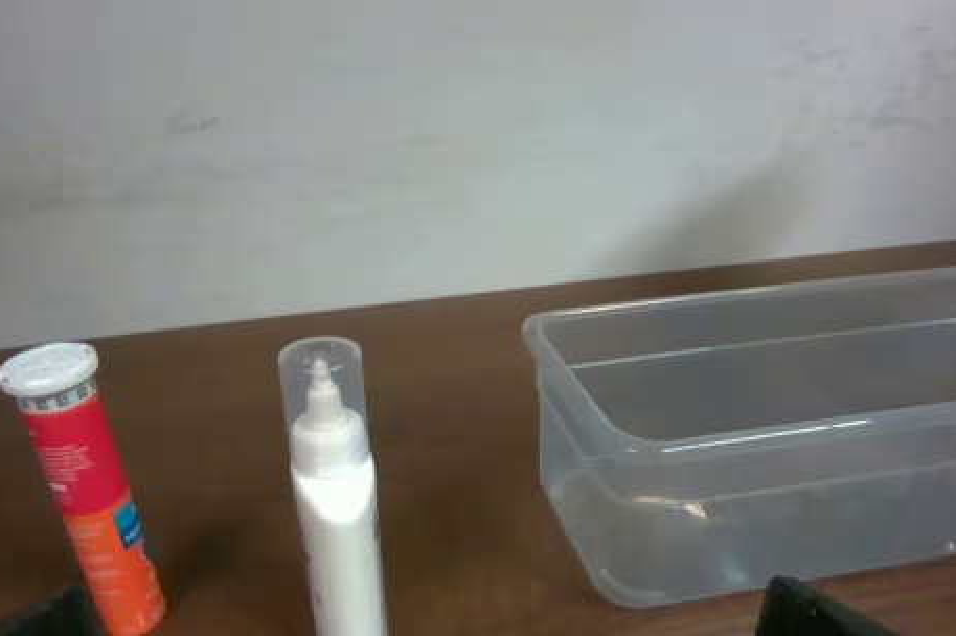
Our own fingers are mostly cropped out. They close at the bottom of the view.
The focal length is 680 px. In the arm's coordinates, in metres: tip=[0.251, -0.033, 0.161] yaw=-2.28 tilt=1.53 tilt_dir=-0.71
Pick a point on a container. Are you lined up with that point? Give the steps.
Container: pixel (833, 427)
Where the gripper would land if lowered straight down: below the image
Error right in the image: about 0.158 m
Error up in the image: about 0.160 m
Image right, in the arm's axes = (cos(yaw), sin(yaw)) = (cos(-2.28), sin(-2.28)) = (-0.651, -0.759)
Image up, in the arm's axes = (-sin(yaw), cos(yaw)) = (0.759, -0.651)
Move = error right * image right + error up * image up = 0.158 * (-0.651, -0.759) + 0.160 * (0.759, -0.651) = (0.019, -0.224) m
Goal = tip + move = (0.251, -0.033) + (0.019, -0.224) = (0.270, -0.257) m
Distance to move = sqrt(0.019^2 + (-0.224)^2) = 0.225 m
Lined up (within 0.02 m)? 0.225 >= 0.02, so no
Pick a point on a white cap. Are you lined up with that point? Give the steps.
White cap: pixel (47, 369)
Where the gripper would land if lowered straight down: below the image
Error right in the image: about -0.144 m
Error up in the image: about 0.154 m
Image right, in the arm's axes = (cos(yaw), sin(yaw)) = (cos(-2.28), sin(-2.28)) = (-0.651, -0.759)
Image up, in the arm's axes = (-sin(yaw), cos(yaw)) = (0.759, -0.651)
Move = error right * image right + error up * image up = -0.144 * (-0.651, -0.759) + 0.154 * (0.759, -0.651) = (0.211, 0.009) m
Goal = tip + move = (0.251, -0.033) + (0.211, 0.009) = (0.462, -0.024) m
Distance to move = sqrt(0.211^2 + 0.009^2) = 0.211 m
Lined up (within 0.02 m)? 0.211 >= 0.02, so no
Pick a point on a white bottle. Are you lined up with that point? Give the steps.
White bottle: pixel (339, 561)
Where the gripper would land if lowered straight down: below the image
Error right in the image: about -0.037 m
Error up in the image: about 0.121 m
Image right, in the arm's axes = (cos(yaw), sin(yaw)) = (cos(-2.28), sin(-2.28)) = (-0.651, -0.759)
Image up, in the arm's axes = (-sin(yaw), cos(yaw)) = (0.759, -0.651)
Move = error right * image right + error up * image up = -0.037 * (-0.651, -0.759) + 0.121 * (0.759, -0.651) = (0.116, -0.051) m
Goal = tip + move = (0.251, -0.033) + (0.116, -0.051) = (0.367, -0.084) m
Distance to move = sqrt(0.116^2 + (-0.051)^2) = 0.127 m
Lined up (within 0.02 m)? 0.127 >= 0.02, so no
